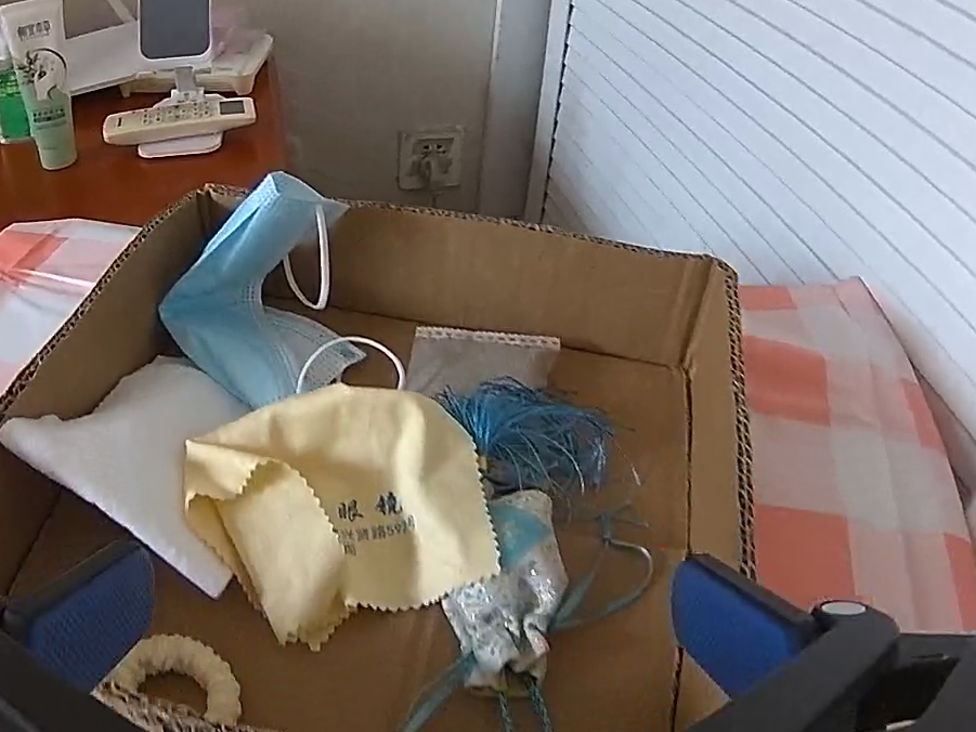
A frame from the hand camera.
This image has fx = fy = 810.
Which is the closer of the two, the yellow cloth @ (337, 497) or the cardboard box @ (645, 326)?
the yellow cloth
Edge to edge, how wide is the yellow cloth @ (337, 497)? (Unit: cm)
approx. 9.4 centimetres
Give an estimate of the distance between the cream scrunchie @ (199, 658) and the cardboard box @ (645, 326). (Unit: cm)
approx. 23.7 centimetres
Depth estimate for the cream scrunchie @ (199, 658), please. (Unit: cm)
approx. 23.6 centimetres
